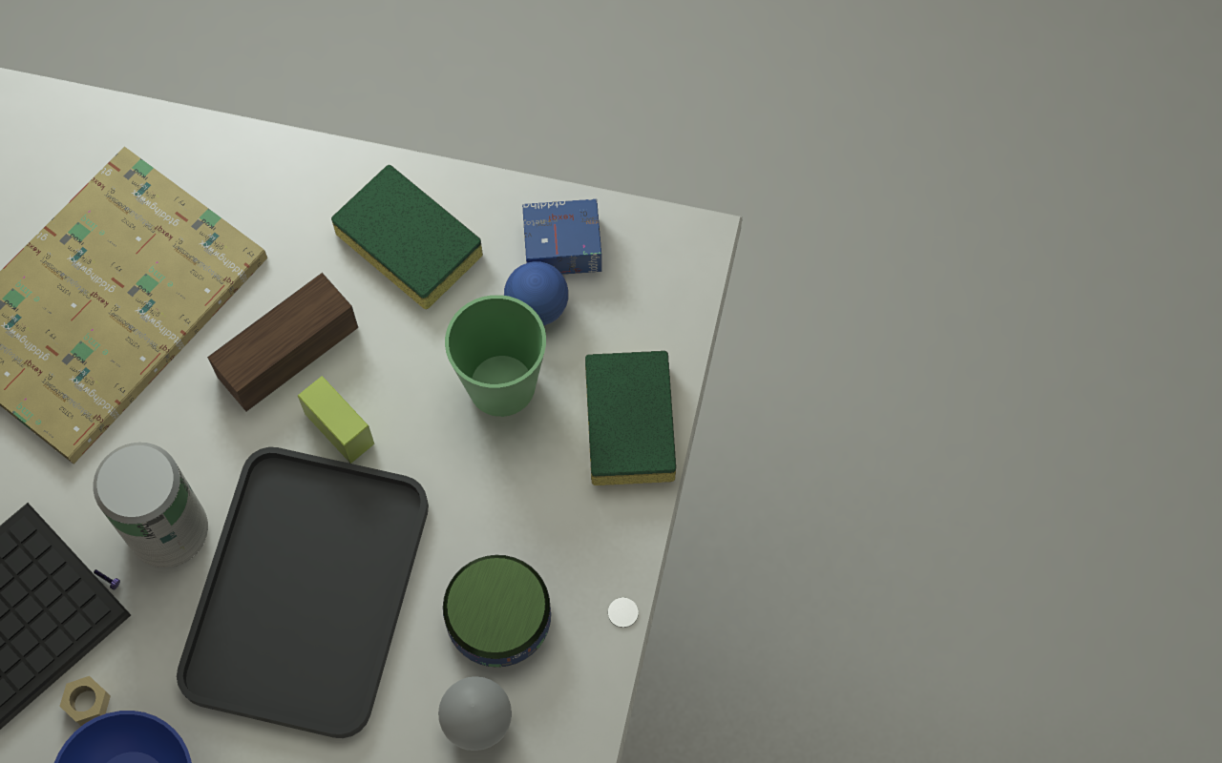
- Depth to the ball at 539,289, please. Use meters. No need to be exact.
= 1.6
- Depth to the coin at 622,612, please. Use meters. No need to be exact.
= 1.6
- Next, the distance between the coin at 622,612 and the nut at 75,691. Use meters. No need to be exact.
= 0.4
